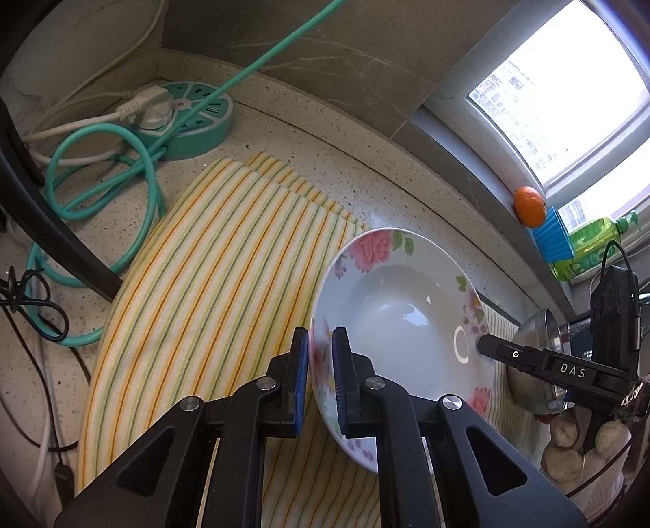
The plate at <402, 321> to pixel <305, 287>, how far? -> Around 0.081 metres.
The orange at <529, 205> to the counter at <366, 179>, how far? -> Around 0.288 metres.
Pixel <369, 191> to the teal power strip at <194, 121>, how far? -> Around 0.212 metres.
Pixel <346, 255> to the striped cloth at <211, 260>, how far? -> Around 0.082 metres.
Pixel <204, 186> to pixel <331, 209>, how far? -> Around 0.120 metres.
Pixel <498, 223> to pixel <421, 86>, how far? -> Around 0.253 metres.
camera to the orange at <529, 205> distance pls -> Close to 0.296 metres.
